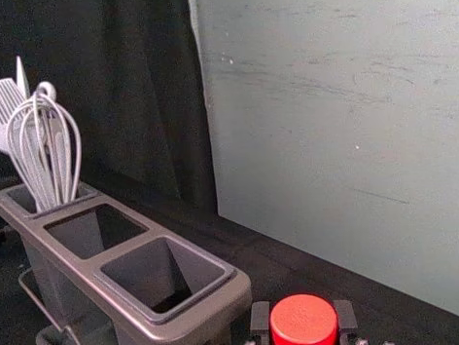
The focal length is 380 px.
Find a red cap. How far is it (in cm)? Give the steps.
Position in the image: (302, 320)
Opposite edges: (271, 337), (335, 337)
Span in the image = 335 - 271 = 64 px
True span ≈ 2.4 cm
Depth = focal length * true span / span in the image = 380 * 2.4 / 64 = 14.2 cm
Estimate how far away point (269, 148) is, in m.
0.885
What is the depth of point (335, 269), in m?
0.457
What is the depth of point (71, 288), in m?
0.300
